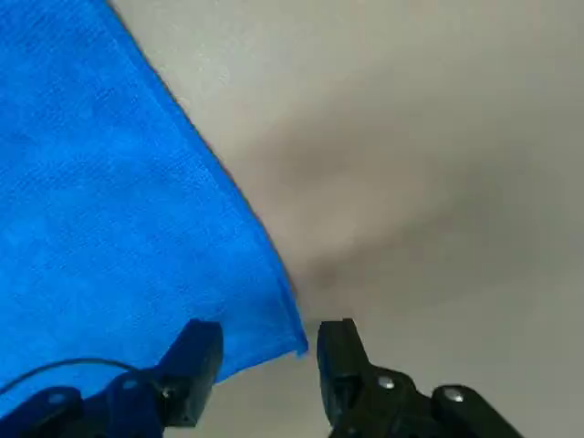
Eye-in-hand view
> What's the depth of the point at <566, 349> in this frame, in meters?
0.185 meters
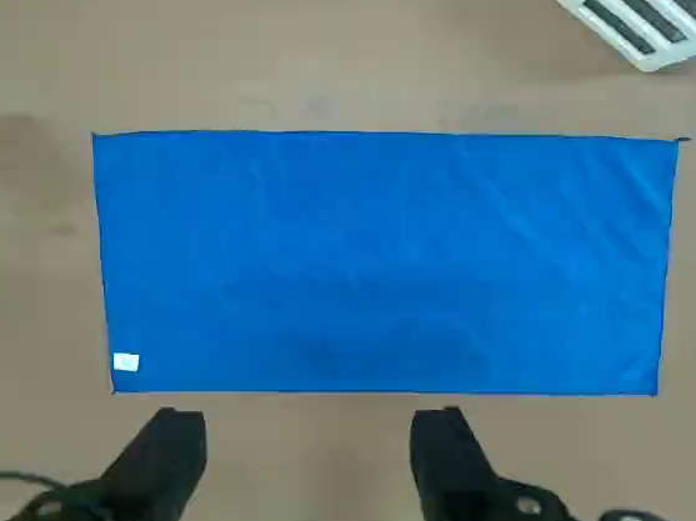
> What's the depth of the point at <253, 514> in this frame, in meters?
0.689 meters
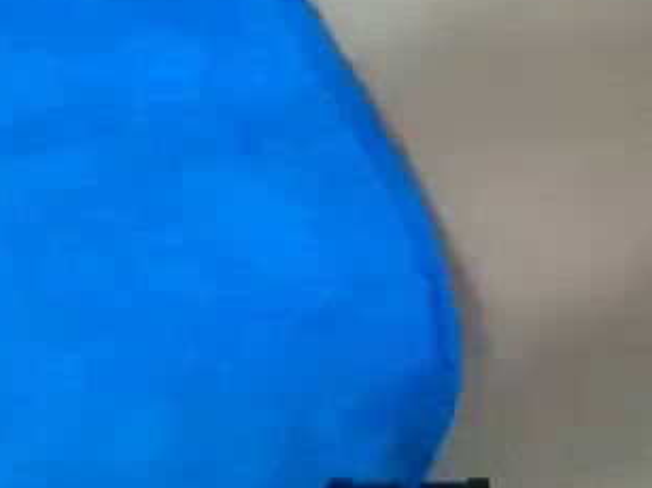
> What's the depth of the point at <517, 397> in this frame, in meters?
0.180 meters
